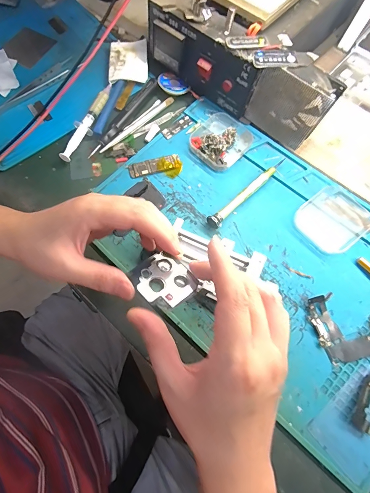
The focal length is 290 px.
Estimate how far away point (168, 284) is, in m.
0.235
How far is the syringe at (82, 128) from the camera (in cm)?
38.5
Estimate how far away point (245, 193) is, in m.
0.332
